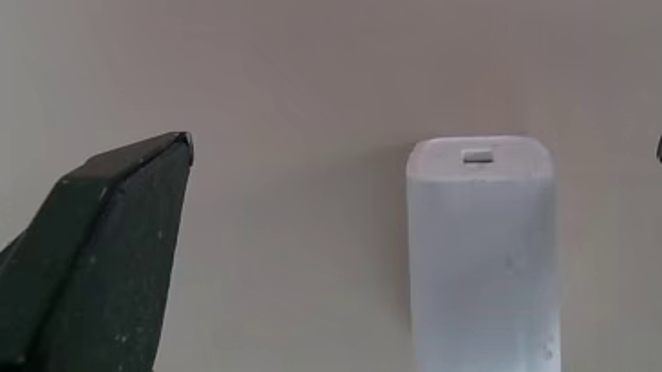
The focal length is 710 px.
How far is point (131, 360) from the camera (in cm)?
7.7
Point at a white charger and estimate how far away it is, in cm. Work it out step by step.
Pixel: (483, 327)
Edges: (410, 325), (558, 321)
Size in the image = √((558 - 410)² + (325 - 321)²) = 148 px
True size ≈ 2.4 cm
Depth = focal length × true size / size in the image = 710 × 2.4 / 148 = 11.5 cm
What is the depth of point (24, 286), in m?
0.062
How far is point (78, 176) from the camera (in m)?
0.078
